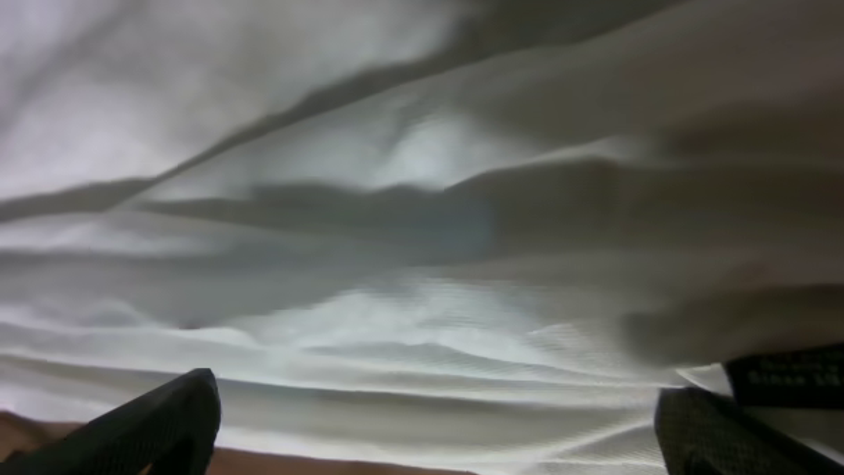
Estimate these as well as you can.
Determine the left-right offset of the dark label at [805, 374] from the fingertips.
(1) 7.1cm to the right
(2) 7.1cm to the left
1
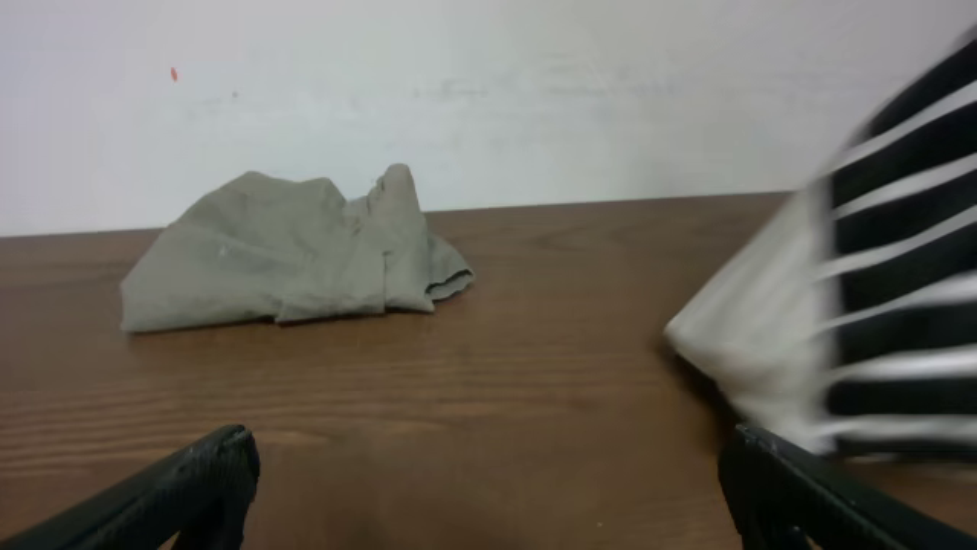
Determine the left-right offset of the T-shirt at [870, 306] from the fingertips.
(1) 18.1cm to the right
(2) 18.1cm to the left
1
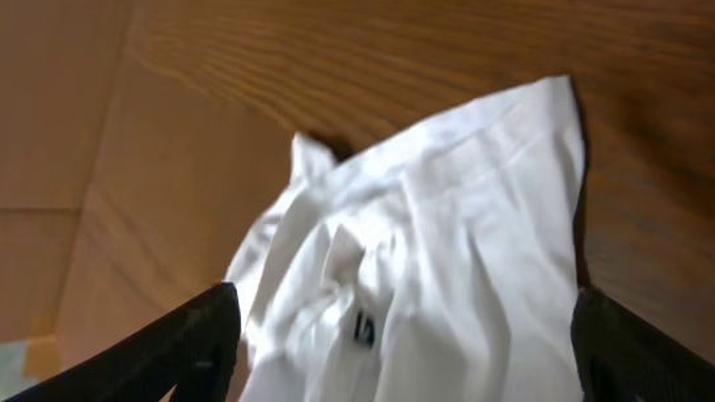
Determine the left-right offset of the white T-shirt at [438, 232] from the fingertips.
1.6cm to the right
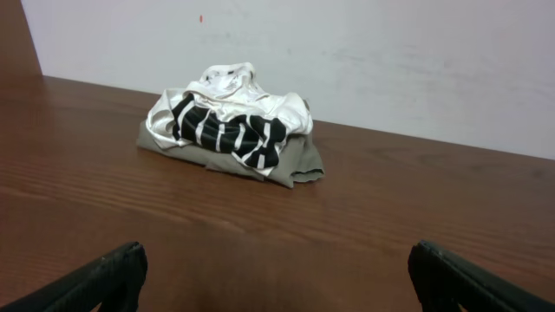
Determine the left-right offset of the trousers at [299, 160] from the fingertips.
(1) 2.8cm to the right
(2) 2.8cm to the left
1
